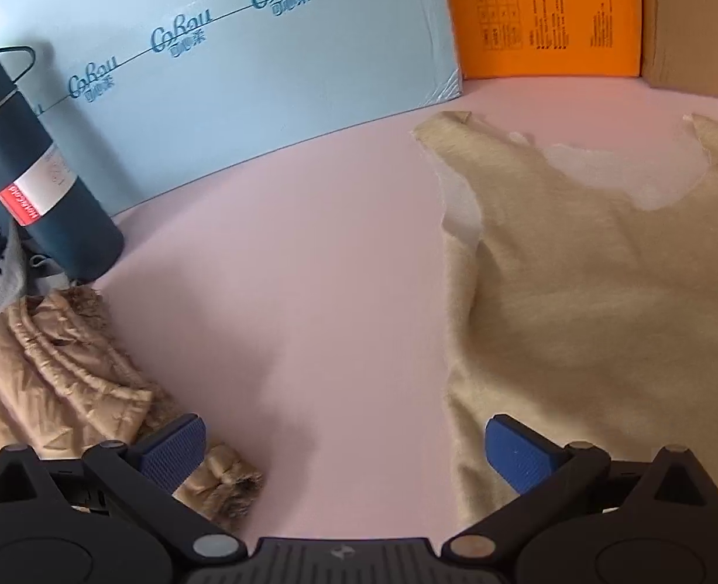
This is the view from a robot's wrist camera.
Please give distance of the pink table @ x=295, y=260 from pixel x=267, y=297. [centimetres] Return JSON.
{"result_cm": 3}

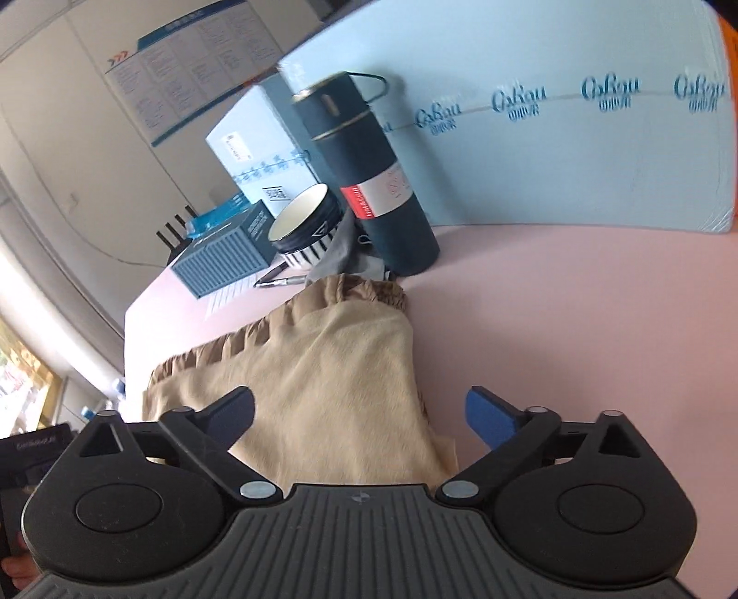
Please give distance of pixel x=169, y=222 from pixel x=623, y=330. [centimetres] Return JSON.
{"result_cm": 226}

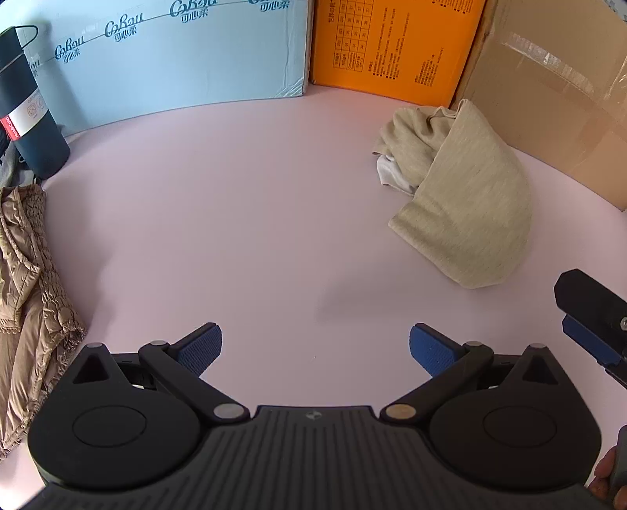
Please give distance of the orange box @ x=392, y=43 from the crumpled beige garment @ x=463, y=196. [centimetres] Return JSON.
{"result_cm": 23}

